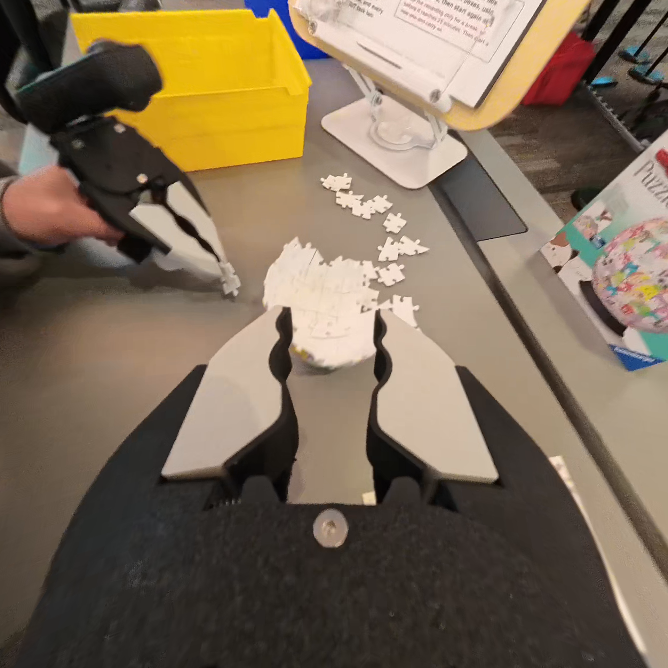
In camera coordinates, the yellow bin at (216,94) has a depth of 33.8 centimetres.
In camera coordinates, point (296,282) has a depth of 29.0 centimetres.
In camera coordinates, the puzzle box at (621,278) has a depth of 32.2 centimetres.
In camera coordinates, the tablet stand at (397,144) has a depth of 47.3 centimetres.
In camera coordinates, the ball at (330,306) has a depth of 30.4 centimetres.
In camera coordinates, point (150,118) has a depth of 34.0 centimetres.
